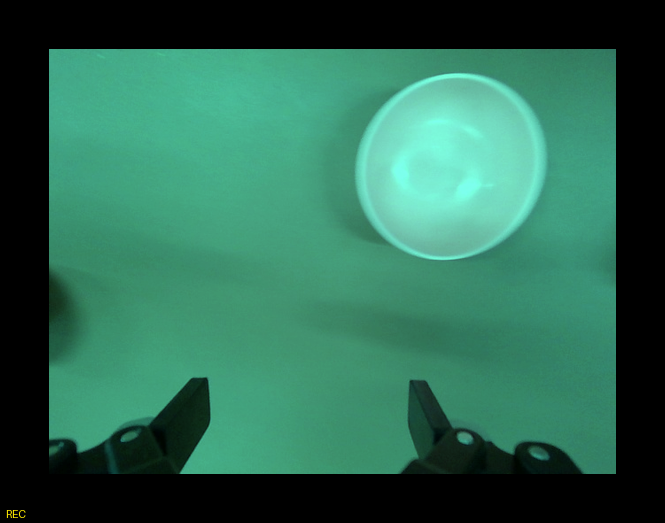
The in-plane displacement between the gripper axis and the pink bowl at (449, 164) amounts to 11.3 cm right and 12.9 cm up.
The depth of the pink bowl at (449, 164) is 29.8 cm.
